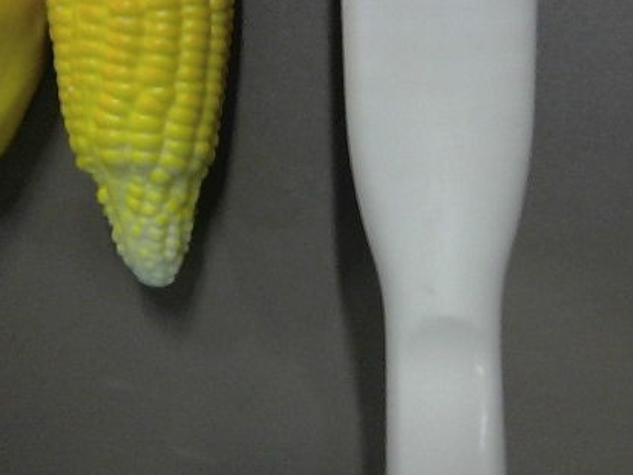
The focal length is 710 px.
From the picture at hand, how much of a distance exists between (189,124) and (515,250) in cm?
9.7

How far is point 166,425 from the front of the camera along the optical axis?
0.24m

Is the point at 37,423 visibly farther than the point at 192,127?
Yes

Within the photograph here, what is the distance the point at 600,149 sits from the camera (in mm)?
189

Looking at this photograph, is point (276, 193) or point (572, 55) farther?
point (276, 193)

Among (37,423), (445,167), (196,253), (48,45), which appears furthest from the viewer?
(37,423)

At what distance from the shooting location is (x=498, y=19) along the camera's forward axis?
12.4 centimetres

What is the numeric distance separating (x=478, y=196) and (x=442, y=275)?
1.6 cm

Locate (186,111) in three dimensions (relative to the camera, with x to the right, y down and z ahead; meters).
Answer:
(-0.032, -0.031, 0.177)

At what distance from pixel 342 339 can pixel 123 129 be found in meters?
0.09

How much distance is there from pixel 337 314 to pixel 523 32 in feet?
0.37

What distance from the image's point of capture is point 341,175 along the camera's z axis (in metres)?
0.21

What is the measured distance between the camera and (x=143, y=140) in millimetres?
176

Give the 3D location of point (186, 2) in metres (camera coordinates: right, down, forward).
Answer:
(-0.031, -0.056, 0.169)

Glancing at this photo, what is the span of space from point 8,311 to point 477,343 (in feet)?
0.56

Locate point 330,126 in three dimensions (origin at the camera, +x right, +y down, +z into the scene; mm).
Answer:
(4, -32, 205)

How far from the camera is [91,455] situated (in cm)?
24.6

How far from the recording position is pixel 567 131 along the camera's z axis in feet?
0.62

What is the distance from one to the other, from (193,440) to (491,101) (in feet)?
0.52

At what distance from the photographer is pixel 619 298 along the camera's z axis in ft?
0.64

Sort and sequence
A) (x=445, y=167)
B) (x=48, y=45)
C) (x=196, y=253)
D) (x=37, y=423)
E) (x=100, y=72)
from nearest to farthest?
(x=445, y=167)
(x=100, y=72)
(x=48, y=45)
(x=196, y=253)
(x=37, y=423)

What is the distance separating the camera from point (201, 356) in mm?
230

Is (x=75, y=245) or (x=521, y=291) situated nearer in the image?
(x=521, y=291)
